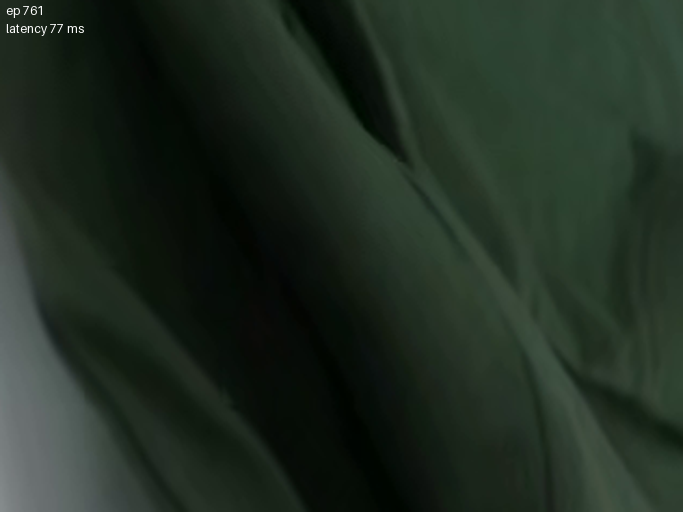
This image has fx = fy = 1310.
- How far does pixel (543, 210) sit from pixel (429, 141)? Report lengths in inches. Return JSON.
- {"estimate_in": 1.7}
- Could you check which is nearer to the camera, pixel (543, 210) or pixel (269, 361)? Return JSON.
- {"estimate": "pixel (269, 361)"}
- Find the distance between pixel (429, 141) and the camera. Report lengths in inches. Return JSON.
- {"estimate_in": 11.5}
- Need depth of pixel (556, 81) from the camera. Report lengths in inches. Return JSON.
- {"estimate_in": 13.5}
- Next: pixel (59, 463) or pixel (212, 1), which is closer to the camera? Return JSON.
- {"estimate": "pixel (59, 463)"}
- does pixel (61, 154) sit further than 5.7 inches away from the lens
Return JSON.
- {"estimate": true}
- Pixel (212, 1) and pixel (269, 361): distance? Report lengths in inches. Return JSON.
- {"estimate_in": 2.6}
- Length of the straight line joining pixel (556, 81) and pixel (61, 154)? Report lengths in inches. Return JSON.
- {"estimate_in": 6.3}
